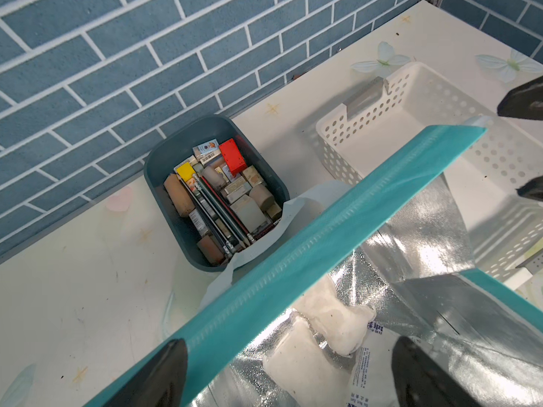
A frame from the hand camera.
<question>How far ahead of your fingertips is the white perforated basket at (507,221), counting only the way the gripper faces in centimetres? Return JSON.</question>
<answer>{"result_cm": 25.4}</answer>
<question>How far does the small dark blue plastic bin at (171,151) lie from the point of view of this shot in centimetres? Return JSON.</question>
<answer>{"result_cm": 43.4}</answer>
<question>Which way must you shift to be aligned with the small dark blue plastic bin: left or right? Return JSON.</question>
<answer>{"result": "left"}</answer>
